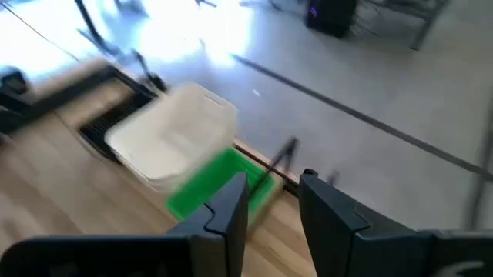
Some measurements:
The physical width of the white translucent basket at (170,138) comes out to 8.3 inches.
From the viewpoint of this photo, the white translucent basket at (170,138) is 21.2 inches away.
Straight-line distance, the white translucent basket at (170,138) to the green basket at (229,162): 6.0 inches.
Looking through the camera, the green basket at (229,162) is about 19.0 inches away.
